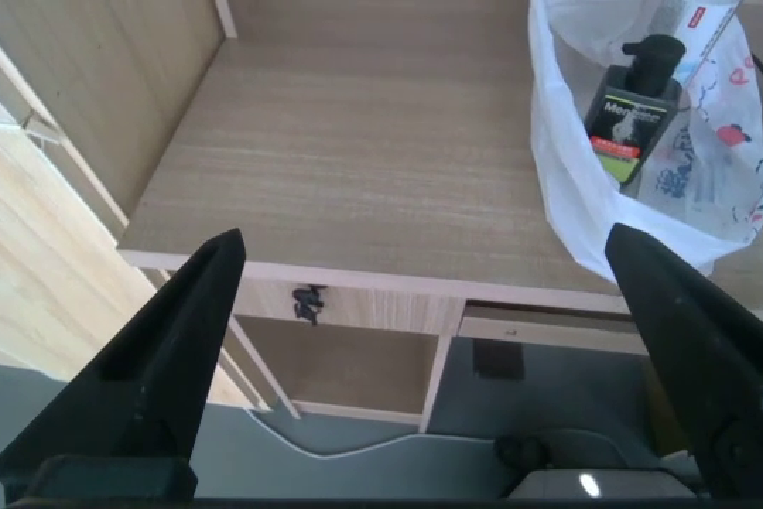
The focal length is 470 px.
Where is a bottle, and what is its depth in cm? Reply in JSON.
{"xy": [632, 112], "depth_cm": 39.7}
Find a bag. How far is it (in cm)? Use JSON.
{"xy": [711, 188], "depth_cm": 42.4}
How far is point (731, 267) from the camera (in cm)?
41.6
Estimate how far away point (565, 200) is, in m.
0.383
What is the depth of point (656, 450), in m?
1.009
